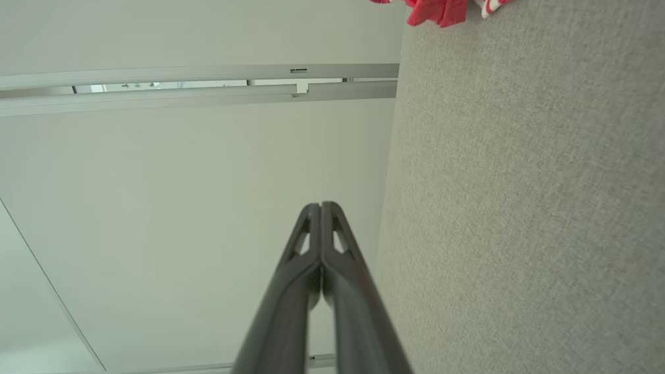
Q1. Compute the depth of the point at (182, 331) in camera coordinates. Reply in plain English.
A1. The point at (182, 331) sits 104 centimeters from the camera.

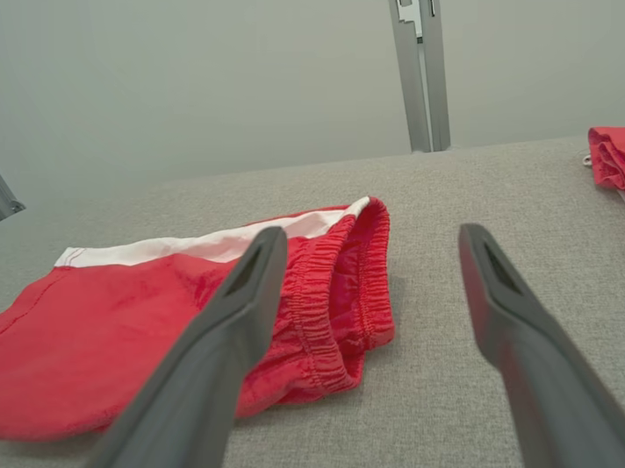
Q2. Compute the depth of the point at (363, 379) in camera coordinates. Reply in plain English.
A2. The point at (363, 379) sits 25 centimeters from the camera.

